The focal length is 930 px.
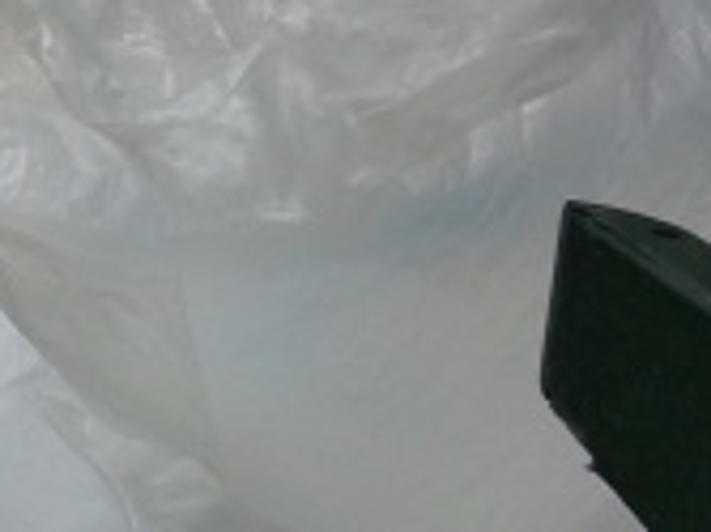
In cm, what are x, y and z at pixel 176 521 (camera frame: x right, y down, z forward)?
(-4.9, 6.9, 25.2)

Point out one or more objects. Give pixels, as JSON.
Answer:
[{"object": "bag", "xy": [223, 70]}]

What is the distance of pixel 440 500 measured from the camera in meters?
0.259

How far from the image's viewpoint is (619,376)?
0.100 m

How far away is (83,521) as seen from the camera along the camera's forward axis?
0.822 ft

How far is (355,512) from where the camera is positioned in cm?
24.9

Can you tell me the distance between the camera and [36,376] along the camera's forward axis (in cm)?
27.8

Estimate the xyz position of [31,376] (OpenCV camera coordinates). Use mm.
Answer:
(-101, 35, 279)

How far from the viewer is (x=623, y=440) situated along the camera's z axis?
3.95 inches

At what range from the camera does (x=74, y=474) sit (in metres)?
0.260

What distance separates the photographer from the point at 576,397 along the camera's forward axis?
0.355ft
